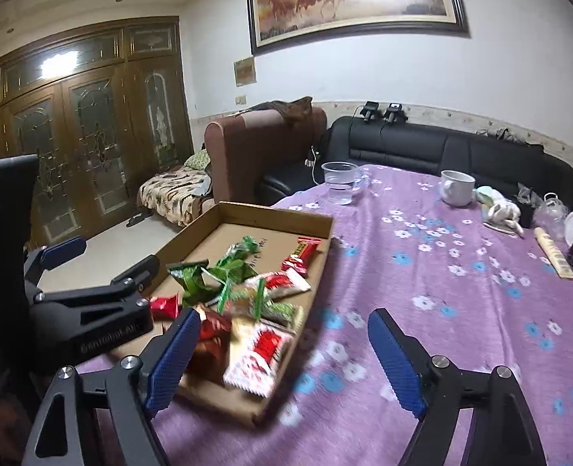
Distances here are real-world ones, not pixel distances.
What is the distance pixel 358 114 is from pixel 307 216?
5.298 feet

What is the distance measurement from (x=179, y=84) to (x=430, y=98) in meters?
3.00

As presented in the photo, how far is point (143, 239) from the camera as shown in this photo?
208.4 cm

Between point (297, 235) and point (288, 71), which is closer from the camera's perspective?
point (297, 235)

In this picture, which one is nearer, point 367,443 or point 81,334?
point 81,334

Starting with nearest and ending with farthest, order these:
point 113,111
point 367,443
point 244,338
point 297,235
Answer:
point 367,443 < point 244,338 < point 297,235 < point 113,111

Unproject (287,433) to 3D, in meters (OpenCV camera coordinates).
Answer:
(0.001, 0.145, 0.139)

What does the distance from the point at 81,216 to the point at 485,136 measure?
3.75m

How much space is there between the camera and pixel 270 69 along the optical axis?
6.524 ft

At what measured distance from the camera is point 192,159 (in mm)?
2591

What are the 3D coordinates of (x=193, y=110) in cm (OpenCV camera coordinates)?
(-125.5, -168.7, 295.2)

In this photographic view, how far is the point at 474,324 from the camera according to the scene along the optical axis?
0.673ft

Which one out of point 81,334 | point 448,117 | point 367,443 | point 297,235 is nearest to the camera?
point 81,334

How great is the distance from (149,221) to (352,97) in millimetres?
2324

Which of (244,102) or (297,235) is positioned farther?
(244,102)

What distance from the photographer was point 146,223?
94.71 inches

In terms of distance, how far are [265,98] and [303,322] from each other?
2426 millimetres

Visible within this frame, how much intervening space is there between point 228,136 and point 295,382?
1.29 meters

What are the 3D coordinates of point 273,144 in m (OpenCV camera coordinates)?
(-0.078, -0.550, 1.485)

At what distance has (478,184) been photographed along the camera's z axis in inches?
42.88

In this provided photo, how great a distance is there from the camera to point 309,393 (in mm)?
168

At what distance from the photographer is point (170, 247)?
12.58 inches

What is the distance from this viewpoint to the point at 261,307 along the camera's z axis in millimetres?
228
